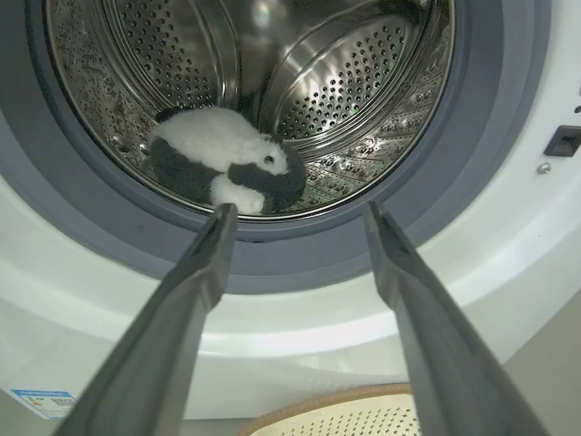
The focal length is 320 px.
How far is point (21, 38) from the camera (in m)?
0.182
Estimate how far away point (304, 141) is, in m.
0.621
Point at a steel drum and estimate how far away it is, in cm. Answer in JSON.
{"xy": [348, 78], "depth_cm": 56.0}
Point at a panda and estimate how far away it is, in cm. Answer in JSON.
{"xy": [213, 143], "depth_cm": 40.8}
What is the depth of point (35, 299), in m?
0.259
